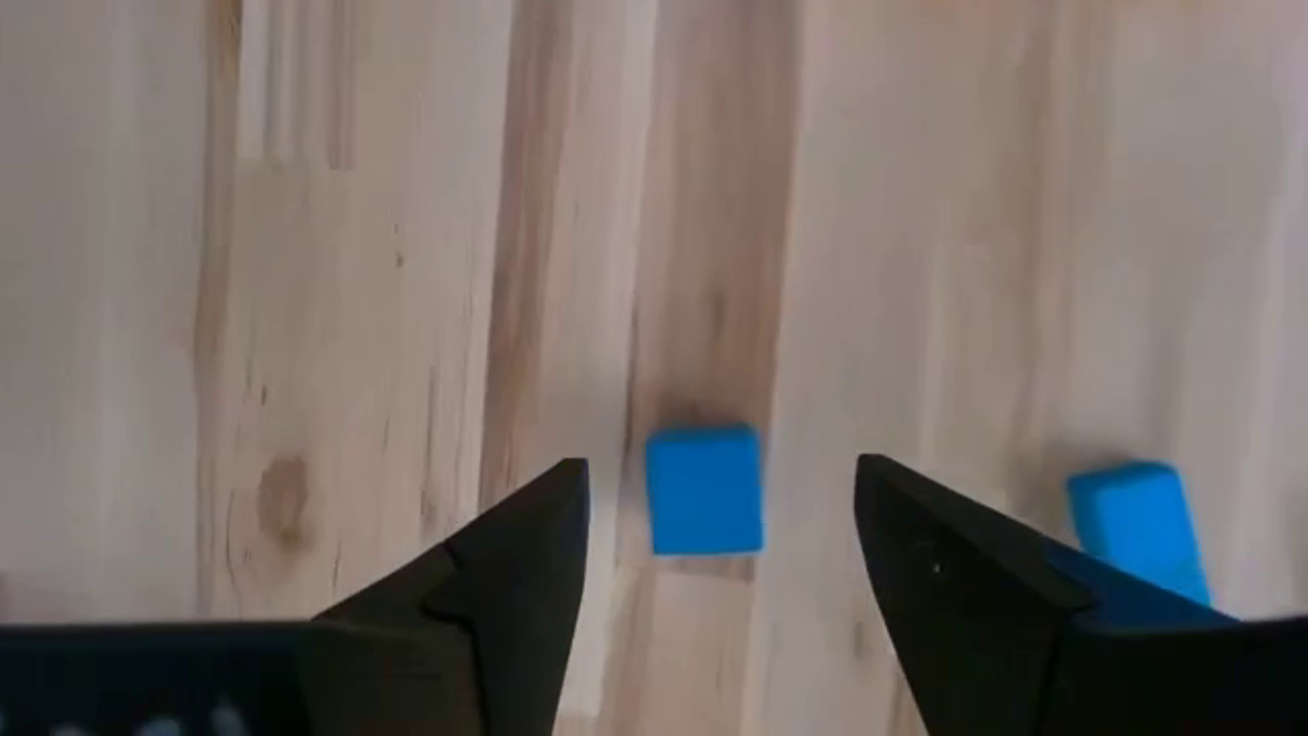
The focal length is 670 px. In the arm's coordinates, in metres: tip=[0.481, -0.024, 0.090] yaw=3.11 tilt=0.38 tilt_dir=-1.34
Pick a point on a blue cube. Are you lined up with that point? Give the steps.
Blue cube: pixel (706, 491)
Going straight down, the gripper lands at: (732, 442)
Gap right in the image ≈ -0.007 m
Gap up in the image ≈ -0.013 m
Image right, in the arm's axes = (cos(yaw), sin(yaw)) = (cos(3.11), sin(3.11)) = (-1.000, 0.032)
Image up, in the arm's axes = (-sin(yaw), cos(yaw)) = (-0.032, -1.000)
Move = gap right × image right + gap up × image up = -0.007 × (-1.000, 0.032) + (-0.013) × (-0.032, -1.000) = (0.007, 0.013) m
Target = tip + move = (0.481, -0.024) + (0.007, 0.013) = (0.488, -0.011) m
Distance to move = √(0.007² + 0.013²) = 0.015 m
Lined up (within 0.02 m)? 0.015 < 0.02, so yes
